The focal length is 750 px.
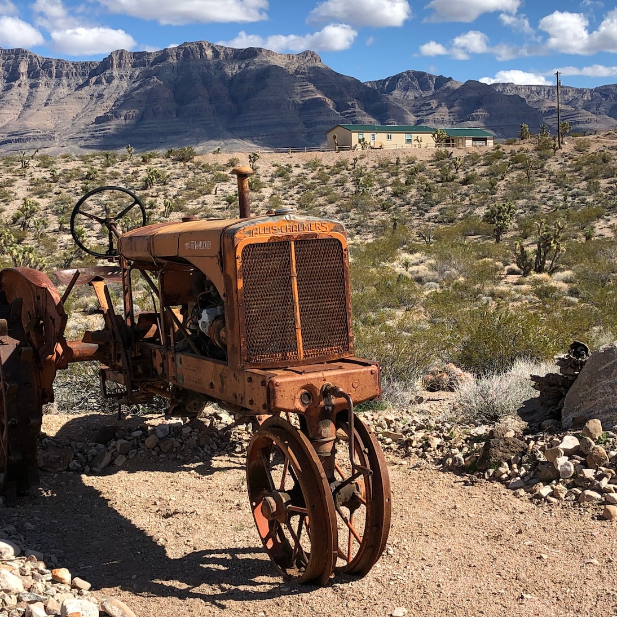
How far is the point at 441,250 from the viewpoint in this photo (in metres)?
24.7

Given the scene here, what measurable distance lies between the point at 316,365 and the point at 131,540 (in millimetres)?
1990

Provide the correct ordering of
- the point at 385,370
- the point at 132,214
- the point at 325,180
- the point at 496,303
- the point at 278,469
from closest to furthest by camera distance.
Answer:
the point at 278,469, the point at 385,370, the point at 496,303, the point at 132,214, the point at 325,180

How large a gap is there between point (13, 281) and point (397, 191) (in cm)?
3649

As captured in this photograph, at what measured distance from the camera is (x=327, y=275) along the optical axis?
187 inches

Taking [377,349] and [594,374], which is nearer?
[594,374]

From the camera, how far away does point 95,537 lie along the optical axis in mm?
5445

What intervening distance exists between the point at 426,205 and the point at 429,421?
1248 inches

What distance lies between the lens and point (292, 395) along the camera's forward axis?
14.1ft

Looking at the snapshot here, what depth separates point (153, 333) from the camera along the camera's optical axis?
6.21m

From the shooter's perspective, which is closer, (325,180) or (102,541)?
(102,541)

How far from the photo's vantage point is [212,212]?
35.0m

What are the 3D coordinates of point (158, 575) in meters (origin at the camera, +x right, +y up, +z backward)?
(-0.96, -1.71, -4.78)

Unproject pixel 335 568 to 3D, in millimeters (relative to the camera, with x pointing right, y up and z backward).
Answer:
(166, -1612, -4626)

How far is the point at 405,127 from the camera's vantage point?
73315mm

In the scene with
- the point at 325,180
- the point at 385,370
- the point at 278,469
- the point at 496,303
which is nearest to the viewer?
the point at 278,469

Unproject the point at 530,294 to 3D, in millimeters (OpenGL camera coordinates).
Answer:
(5669, 367, -18916)

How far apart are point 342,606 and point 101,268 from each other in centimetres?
357

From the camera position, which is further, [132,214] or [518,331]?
[132,214]

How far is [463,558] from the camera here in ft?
15.8

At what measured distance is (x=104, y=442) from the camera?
23.5 feet

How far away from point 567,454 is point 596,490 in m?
0.47

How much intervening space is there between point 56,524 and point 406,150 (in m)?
52.9
